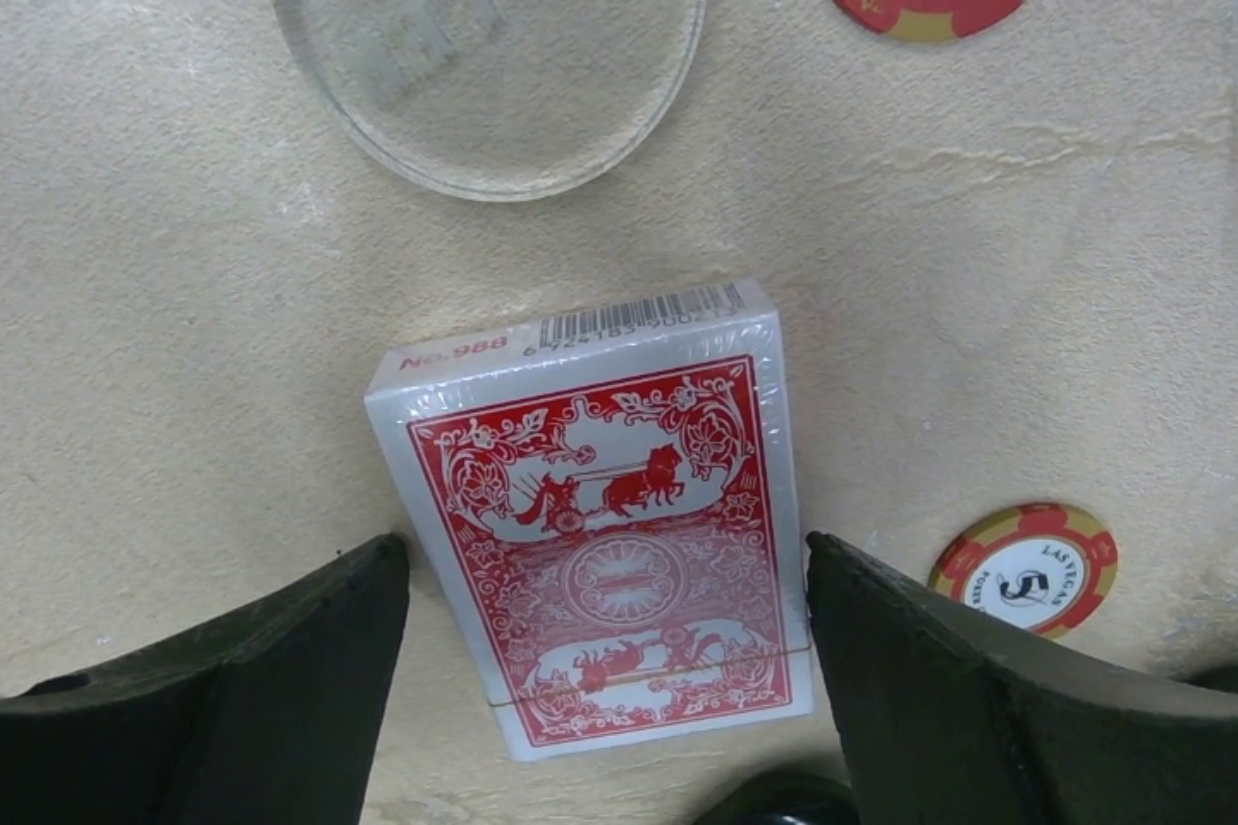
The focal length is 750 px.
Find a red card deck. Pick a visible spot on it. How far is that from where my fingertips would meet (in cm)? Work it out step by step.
Where the fingertips would meet: pixel (607, 555), depth: about 14.8 cm
Red card deck: pixel (588, 499), depth: about 12.5 cm
Ahead = object depth - fingertip depth = 12.5 - 14.8 = -2.3 cm
Right of the fingertips: about -0.3 cm
Down from the fingertips: about -1.3 cm
Total distance = sqrt(ahead^2 + right^2 + down^2) = sqrt((-2.3)^2 + (-0.3)^2 + (-1.3)^2) = 2.7 cm
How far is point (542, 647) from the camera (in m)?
0.14
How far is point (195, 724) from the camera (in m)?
0.07
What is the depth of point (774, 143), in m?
0.12
